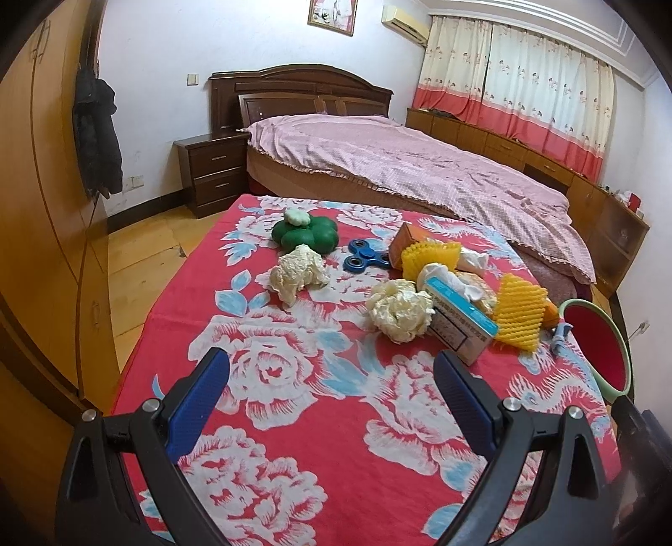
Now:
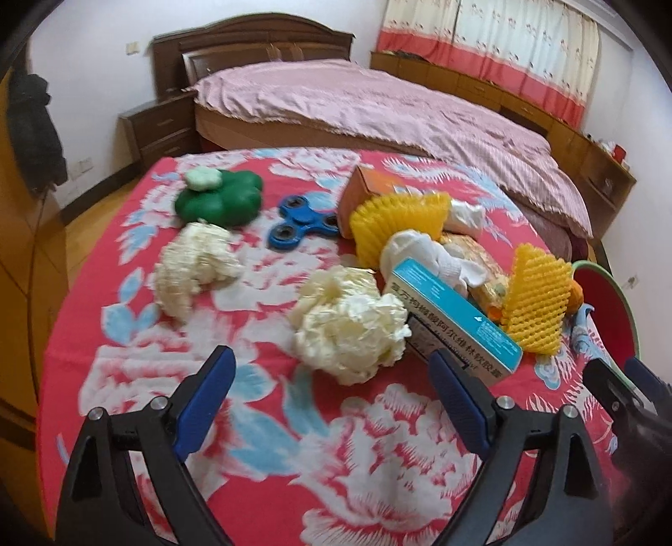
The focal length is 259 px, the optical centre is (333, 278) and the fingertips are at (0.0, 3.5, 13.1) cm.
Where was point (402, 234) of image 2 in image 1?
[431, 265]
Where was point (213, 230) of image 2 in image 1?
[313, 251]
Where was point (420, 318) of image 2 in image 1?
[439, 309]
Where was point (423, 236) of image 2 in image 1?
[442, 266]
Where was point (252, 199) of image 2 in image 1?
[333, 237]
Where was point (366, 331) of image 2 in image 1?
[412, 306]
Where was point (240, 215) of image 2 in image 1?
[325, 247]
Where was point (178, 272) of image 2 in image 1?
[297, 271]
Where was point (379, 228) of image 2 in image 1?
[417, 260]
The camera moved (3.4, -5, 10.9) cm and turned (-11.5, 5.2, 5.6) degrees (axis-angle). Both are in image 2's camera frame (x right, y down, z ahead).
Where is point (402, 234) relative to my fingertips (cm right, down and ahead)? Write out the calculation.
Same point in image 1: (431, 265)
Lens distortion: small
Corrected for the turn = (431, 265) rotated by (11.5, -5.2, -5.6) degrees = (403, 204)
Parallax in y = 204 - 234 = -30 px
Pixels from centre = 204 - 278 = -74 px
Depth = (focal length * move down - pixels from centre * move ahead) / parallax = (259 * (-5) - (-74) * 10.9) / (-30) = (-1295 - (-806.6)) / (-30) = -488.4 / (-30) = 16.3 cm
Right of the camera ≈ 4.6 cm
Down from the camera ≈ -2.8 cm
Offset = (right, down, depth) - fingertips = (4.6, -2.8, 16.3) - (0.0, 3.5, 13.1) = (4.6, -6.3, 3.2) cm
Is that point where the fingertips would close? no
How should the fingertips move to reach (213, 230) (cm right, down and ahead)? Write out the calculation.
Same point in image 1: (313, 251)
Lens distortion: too large to triangulate
Estimated depth ≈ 17.4 cm
Right of the camera ≈ -8.8 cm
Down from the camera ≈ -3.5 cm
Offset = (right, down, depth) - fingertips = (-8.8, -3.5, 17.4) - (0.0, 3.5, 13.1) = (-8.8, -7.0, 4.3) cm
Is that point where the fingertips would close? no
